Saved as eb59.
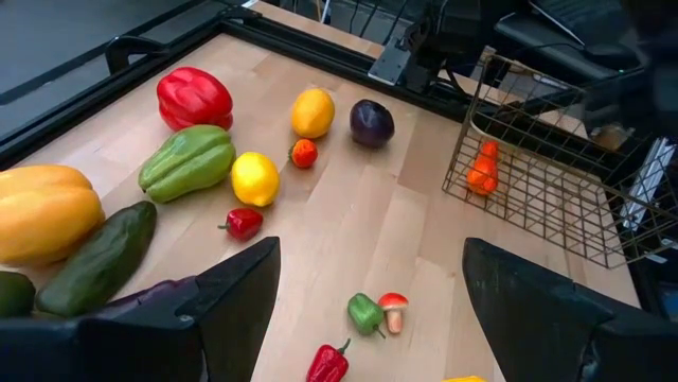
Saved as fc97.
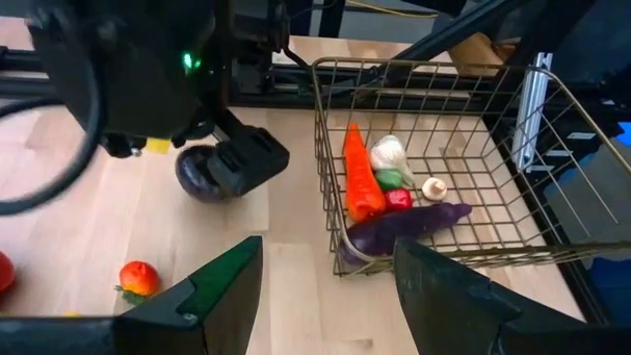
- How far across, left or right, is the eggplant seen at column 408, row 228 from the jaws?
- right by 10 centimeters
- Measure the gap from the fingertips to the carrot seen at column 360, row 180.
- 28 centimeters
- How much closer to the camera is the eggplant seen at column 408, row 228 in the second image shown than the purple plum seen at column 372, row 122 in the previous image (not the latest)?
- 11 centimeters
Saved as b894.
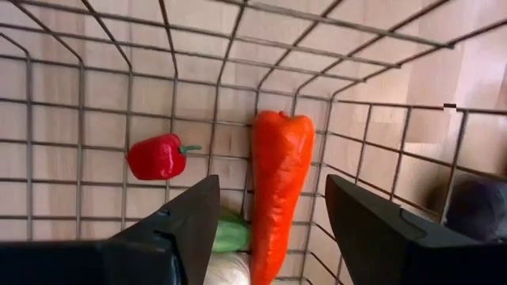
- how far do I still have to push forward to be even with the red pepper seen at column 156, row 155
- 5 centimeters
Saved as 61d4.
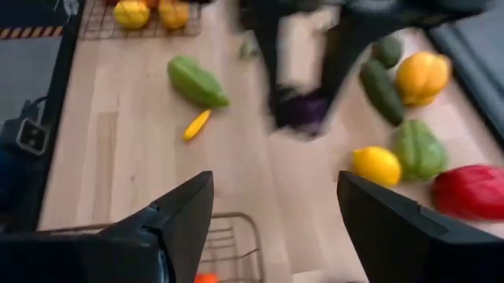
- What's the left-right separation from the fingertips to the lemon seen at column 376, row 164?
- right by 17 centimeters
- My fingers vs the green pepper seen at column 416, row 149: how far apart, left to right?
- right by 23 centimeters
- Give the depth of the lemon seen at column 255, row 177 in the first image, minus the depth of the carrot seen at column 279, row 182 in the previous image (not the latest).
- 19 centimeters
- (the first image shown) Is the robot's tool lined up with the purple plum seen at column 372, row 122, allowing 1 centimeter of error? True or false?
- false
